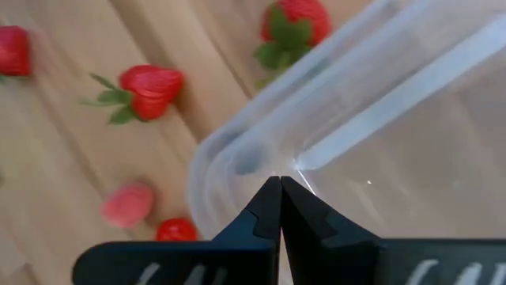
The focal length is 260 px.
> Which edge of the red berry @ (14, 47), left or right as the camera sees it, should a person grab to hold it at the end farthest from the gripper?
left
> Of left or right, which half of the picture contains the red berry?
left
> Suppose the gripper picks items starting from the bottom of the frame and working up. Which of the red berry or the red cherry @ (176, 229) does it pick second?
the red berry
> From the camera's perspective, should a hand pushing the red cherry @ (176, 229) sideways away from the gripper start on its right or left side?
right
